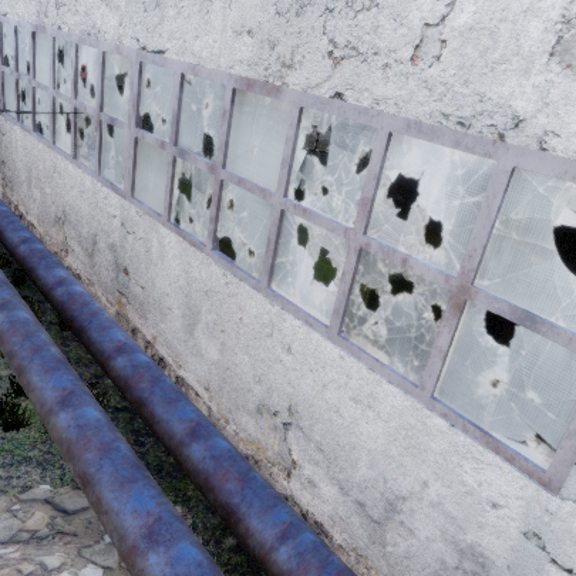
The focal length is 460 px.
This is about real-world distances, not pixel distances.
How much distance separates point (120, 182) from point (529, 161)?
1796 centimetres

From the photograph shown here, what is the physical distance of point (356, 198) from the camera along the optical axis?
37.8 feet

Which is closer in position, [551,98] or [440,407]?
[551,98]

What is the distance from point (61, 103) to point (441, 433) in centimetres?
1606

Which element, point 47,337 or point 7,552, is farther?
point 47,337

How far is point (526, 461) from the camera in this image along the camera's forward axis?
11.8 feet

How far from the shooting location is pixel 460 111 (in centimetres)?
363

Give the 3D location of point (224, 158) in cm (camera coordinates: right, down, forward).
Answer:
(-82, -175, 634)

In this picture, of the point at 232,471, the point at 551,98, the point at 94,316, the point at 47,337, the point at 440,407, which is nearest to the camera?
the point at 551,98

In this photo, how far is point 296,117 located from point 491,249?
239 inches

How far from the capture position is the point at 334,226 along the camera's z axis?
16.1 ft

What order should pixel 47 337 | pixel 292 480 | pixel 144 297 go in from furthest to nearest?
pixel 144 297, pixel 47 337, pixel 292 480

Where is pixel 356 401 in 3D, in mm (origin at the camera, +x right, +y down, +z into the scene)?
(775, 1253, 4949)

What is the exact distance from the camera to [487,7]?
3358 mm

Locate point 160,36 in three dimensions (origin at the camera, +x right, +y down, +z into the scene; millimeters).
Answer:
(-1829, -3721, 7080)

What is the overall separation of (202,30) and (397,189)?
36.3ft

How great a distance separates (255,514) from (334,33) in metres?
4.90

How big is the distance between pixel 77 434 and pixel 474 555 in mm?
4293

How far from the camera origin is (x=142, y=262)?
847cm

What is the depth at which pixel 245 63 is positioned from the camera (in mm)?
5667

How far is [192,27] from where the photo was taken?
6.42 metres

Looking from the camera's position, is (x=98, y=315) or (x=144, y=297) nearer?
(x=98, y=315)

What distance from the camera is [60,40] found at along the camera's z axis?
49.1 feet
